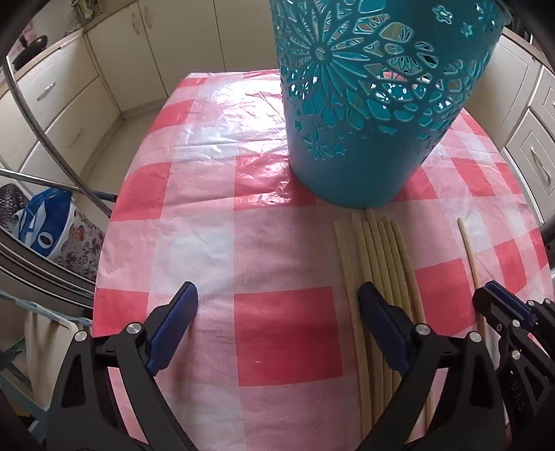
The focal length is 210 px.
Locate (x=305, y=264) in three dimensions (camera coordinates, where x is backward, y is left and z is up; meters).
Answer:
(-0.124, -0.017, -0.022)

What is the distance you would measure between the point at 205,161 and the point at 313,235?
10.6 centimetres

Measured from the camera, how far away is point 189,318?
101 millimetres

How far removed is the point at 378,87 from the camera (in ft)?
0.200

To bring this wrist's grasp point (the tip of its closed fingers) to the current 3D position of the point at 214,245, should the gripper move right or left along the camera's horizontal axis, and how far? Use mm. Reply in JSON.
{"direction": "left", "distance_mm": 39}

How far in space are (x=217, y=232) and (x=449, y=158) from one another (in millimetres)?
240

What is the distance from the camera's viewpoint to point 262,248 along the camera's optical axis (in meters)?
0.129

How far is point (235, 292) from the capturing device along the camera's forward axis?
0.116 metres

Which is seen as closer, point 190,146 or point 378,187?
point 378,187

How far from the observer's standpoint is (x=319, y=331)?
0.105 meters

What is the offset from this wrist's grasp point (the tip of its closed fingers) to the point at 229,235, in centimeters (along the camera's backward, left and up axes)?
(-0.3, 3.0, 2.9)

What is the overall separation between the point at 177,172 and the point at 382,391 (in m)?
0.213

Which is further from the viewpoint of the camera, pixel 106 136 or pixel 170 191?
pixel 106 136

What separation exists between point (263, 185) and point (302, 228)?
0.141 ft

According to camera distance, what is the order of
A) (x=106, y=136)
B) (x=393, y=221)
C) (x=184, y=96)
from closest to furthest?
(x=393, y=221)
(x=184, y=96)
(x=106, y=136)

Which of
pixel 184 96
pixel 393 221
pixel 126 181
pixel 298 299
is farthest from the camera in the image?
pixel 184 96

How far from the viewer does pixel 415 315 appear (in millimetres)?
103

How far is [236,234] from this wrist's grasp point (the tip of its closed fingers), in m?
0.039

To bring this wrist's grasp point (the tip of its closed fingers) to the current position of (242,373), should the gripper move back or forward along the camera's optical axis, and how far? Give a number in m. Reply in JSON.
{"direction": "back", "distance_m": 0.037}

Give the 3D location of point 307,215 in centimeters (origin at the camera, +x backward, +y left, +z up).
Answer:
(-13.9, -2.0, 0.7)

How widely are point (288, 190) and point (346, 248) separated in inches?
2.22

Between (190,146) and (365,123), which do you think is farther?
(190,146)

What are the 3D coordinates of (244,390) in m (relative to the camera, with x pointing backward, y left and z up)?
(-0.089, 0.017, -0.088)

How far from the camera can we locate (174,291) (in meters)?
0.116

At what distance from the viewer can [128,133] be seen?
934 mm

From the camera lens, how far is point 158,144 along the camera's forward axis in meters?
0.178

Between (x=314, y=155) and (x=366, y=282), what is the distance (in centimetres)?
7.8
